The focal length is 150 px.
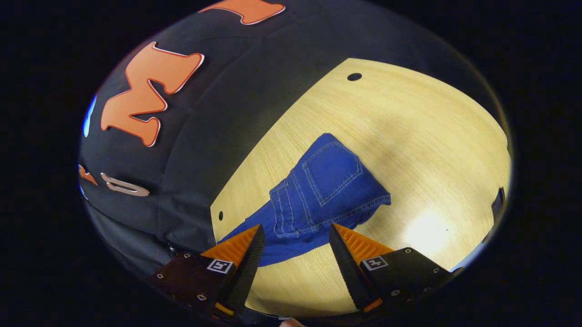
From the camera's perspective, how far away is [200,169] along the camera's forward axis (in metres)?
0.52

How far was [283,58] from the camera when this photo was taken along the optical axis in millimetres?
340

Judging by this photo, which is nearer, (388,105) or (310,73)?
(388,105)

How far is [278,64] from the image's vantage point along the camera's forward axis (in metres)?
0.35

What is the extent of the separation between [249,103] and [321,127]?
0.25m

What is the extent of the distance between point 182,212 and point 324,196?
0.81 m

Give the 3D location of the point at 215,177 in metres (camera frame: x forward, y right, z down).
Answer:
(0.596, -0.351, 0.053)

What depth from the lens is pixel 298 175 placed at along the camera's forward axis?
0.998 feet

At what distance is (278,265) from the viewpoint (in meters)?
0.29

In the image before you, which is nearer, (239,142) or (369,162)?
(369,162)

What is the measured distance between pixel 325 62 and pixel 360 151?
1.467 feet

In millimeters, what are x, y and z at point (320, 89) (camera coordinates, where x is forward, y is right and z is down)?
(456, 103, -327)

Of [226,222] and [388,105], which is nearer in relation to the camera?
[388,105]

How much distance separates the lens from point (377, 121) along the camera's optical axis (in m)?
0.27

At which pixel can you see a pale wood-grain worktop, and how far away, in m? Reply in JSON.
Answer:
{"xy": [409, 136], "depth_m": 0.208}

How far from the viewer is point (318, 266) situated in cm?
23.2

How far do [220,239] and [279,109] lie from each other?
71.5 centimetres

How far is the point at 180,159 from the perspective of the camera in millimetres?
424
